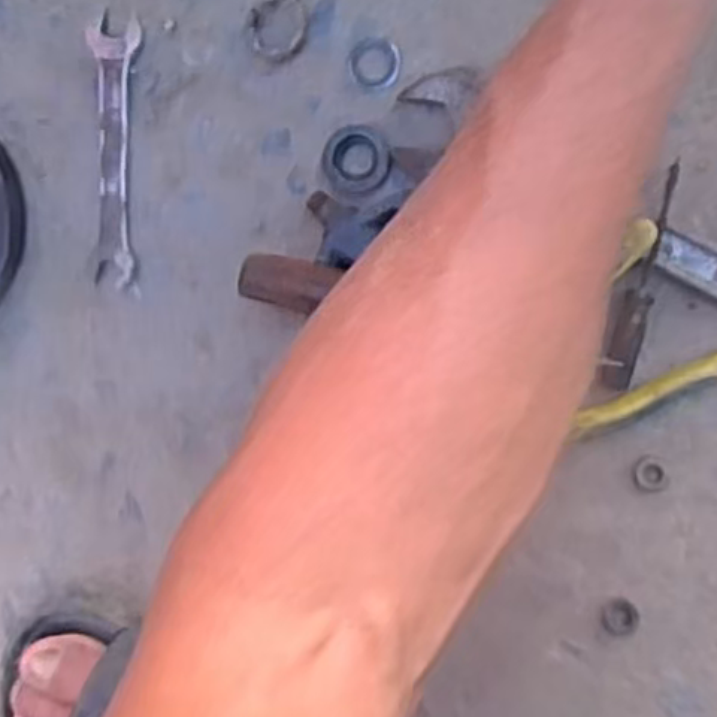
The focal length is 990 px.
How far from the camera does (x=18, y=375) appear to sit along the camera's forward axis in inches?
23.85

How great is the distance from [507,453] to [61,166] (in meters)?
0.388

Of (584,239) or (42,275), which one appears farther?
(42,275)

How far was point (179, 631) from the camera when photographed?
0.903 feet

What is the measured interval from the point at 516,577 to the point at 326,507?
0.999 feet

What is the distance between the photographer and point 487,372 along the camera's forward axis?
0.286 meters

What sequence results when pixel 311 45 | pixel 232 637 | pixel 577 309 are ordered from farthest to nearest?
1. pixel 311 45
2. pixel 577 309
3. pixel 232 637

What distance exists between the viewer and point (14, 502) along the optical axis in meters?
0.611

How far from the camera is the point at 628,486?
1.765ft

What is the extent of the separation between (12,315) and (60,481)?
10.2 cm

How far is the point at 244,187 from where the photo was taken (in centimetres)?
56.0

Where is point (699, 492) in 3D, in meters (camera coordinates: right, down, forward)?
(0.181, 0.069, 0.531)

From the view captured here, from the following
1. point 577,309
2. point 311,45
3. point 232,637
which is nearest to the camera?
point 232,637

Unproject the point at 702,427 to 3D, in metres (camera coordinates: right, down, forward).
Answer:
(0.183, 0.035, 0.528)

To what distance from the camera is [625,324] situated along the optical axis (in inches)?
20.27

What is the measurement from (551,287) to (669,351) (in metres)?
0.259

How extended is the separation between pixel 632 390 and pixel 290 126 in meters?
0.238

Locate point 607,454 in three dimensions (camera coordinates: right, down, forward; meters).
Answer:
(0.134, 0.049, 0.537)

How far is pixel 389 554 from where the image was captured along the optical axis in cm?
28.5

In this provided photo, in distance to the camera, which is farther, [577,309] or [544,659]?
[544,659]

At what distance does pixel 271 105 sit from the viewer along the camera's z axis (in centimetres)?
55.4

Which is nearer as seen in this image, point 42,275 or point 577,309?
point 577,309

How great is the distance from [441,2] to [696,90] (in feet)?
0.486
